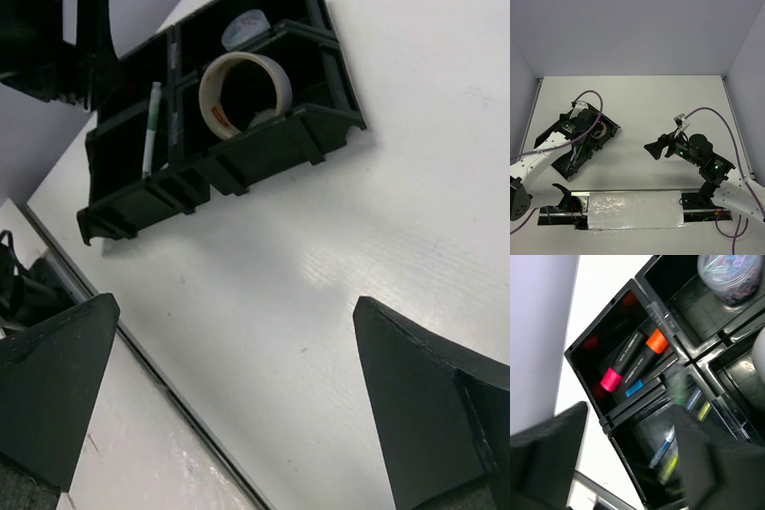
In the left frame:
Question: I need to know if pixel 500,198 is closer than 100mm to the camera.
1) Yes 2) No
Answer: 2

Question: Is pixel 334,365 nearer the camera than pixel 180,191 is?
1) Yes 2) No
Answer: 1

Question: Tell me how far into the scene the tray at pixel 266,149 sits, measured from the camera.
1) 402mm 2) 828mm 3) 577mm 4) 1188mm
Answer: 1

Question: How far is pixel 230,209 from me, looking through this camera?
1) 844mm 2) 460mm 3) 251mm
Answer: 2

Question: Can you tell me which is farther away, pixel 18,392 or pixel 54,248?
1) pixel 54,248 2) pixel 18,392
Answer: 1

